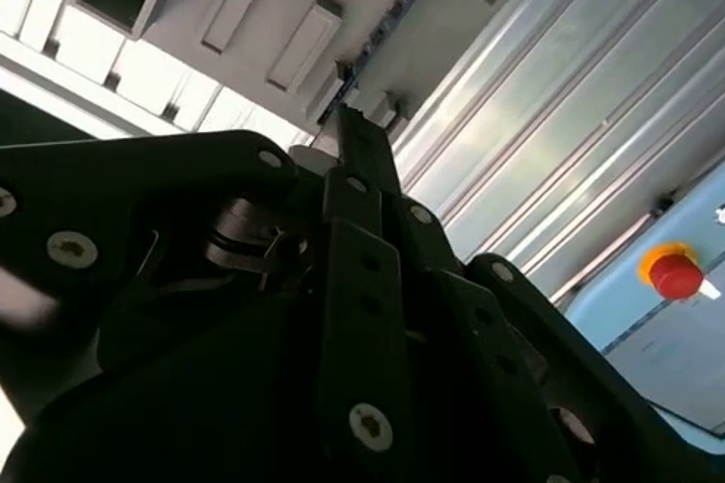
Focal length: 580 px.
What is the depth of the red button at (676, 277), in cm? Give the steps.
Physical span ≈ 2.9 cm
Opposite edges: (659, 260), (693, 294)
Apparent span = √((693 − 659)² + (294 − 260)²) = 48 px
Distance from the camera = focal length × physical span / apparent span = 580 × 2.9 / 48 = 35.0 cm
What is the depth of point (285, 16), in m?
0.329
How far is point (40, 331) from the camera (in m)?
0.072
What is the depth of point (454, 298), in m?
0.100
